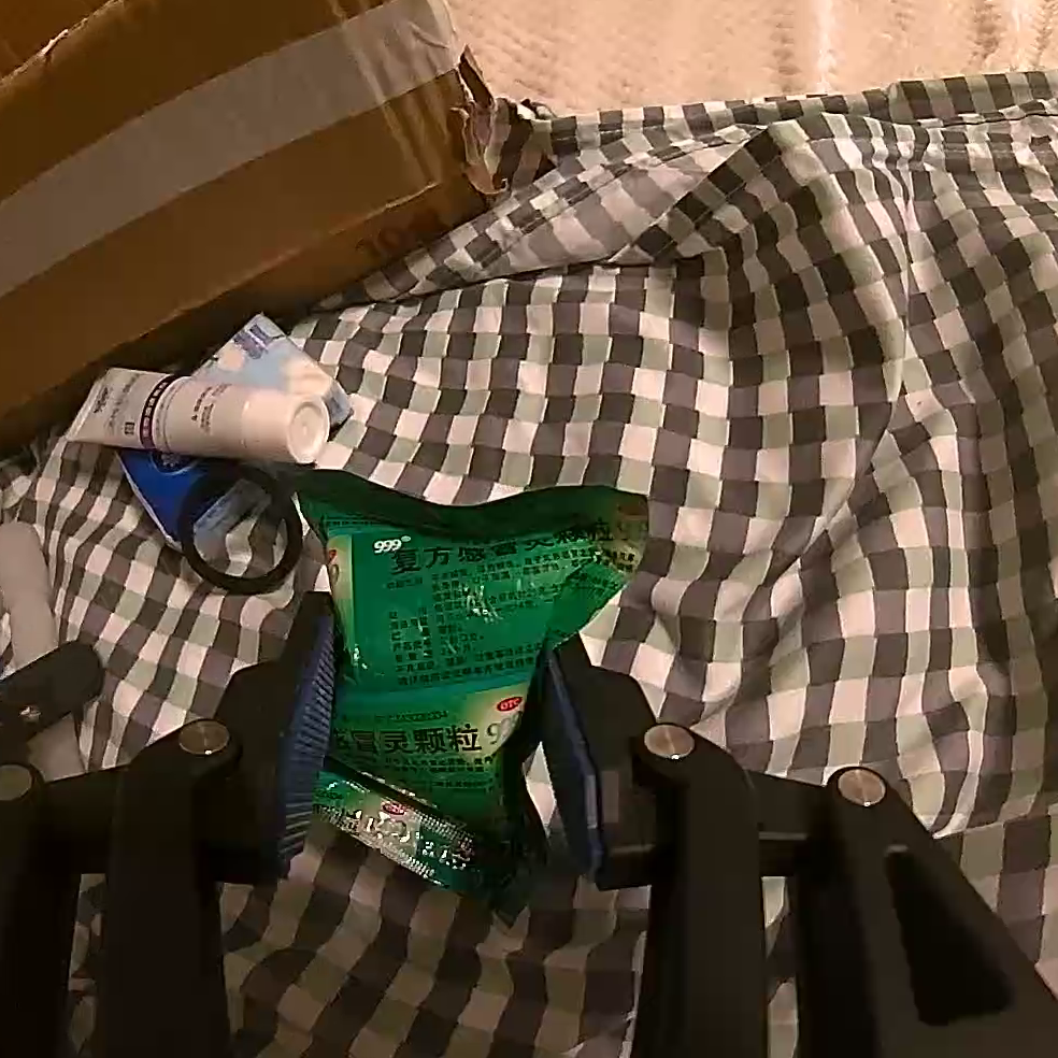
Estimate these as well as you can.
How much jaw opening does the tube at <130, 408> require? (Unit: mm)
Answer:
23
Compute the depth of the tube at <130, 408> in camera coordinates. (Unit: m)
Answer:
0.210
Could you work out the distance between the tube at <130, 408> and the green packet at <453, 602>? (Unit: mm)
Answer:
154
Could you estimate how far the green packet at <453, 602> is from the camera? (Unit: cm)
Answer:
10.6
